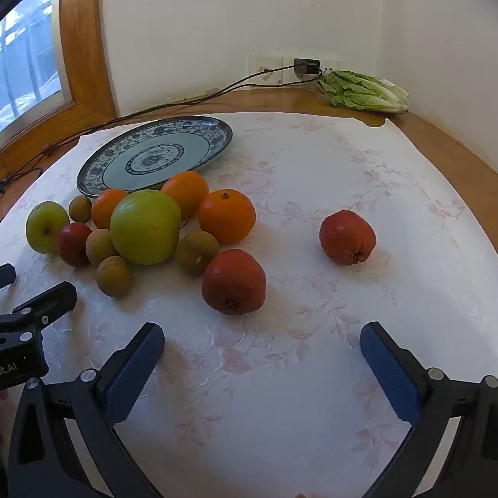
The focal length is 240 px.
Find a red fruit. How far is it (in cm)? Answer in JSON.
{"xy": [346, 237], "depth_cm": 12.5}
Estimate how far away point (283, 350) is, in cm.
10.9
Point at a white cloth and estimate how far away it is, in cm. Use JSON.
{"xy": [265, 403], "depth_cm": 9.3}
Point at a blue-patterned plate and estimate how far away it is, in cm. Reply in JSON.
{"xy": [142, 158], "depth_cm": 22.3}
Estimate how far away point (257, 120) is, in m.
0.30
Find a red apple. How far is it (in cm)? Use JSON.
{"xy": [74, 236], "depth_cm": 12.2}
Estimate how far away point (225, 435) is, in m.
0.08
